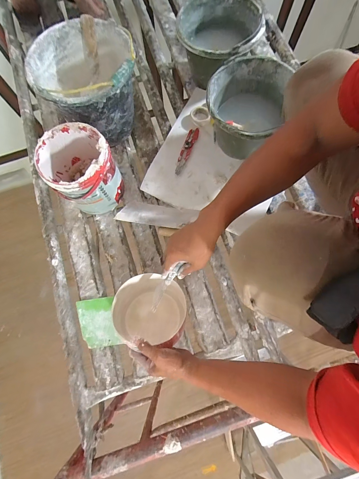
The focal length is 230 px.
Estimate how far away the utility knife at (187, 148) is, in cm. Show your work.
Edge pixels: (197, 127), (175, 174)
Actual size across the view ~ 16.7 cm
Size in pixels = sqrt((197 - 175)**2 + (174 - 127)**2) = 52 px
Distance = focal length * actual size / size in pixels = 230 * 16.7 / 52 = 73.9 cm
